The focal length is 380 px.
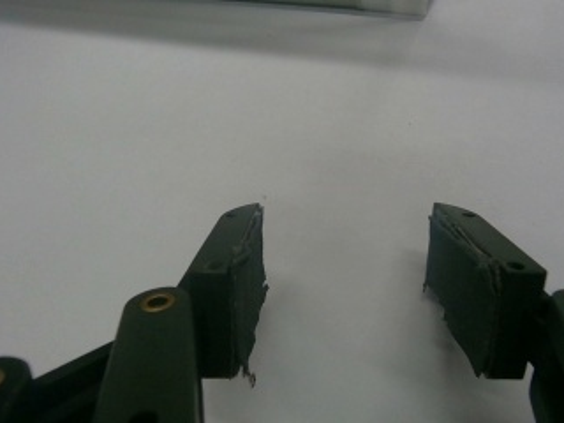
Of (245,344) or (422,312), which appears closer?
(245,344)

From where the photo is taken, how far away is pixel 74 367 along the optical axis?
0.207ft

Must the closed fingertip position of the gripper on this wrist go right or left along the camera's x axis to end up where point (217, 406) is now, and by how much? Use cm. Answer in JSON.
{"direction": "left", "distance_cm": 3.5}

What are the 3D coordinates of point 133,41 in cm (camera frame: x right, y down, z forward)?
(-8.4, -9.7, 22.5)

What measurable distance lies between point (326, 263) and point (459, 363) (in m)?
0.047

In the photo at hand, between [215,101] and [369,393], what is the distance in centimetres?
13.7

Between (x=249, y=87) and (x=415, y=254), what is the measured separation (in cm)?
11.0

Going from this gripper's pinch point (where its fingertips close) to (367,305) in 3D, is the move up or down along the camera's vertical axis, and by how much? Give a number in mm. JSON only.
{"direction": "down", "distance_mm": 21}

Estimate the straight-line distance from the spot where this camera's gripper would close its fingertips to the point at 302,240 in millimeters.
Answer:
20

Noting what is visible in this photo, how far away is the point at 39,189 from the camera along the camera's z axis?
0.169 meters

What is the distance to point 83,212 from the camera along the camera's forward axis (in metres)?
0.156

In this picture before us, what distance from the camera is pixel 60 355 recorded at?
0.388 feet

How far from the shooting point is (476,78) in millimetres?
153

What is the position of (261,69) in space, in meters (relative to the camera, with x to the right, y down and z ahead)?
(-0.009, -0.068, 0.185)

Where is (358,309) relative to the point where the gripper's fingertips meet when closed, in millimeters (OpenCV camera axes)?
(5, 22, 0)

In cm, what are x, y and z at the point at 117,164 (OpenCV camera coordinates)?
(-6.9, -2.0, 16.8)

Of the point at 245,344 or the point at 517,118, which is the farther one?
the point at 517,118

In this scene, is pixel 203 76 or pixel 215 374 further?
pixel 203 76

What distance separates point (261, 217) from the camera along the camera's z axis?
0.098m

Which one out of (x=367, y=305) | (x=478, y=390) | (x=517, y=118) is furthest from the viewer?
(x=517, y=118)

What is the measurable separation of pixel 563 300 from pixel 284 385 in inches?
2.81

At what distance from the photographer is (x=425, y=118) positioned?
14.6cm

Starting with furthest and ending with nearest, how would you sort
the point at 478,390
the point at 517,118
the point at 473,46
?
the point at 473,46 > the point at 517,118 > the point at 478,390

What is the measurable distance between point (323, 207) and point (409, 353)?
0.055 metres

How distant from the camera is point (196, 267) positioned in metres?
0.073

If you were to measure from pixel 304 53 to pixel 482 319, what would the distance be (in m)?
0.154

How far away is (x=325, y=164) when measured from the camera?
0.473ft
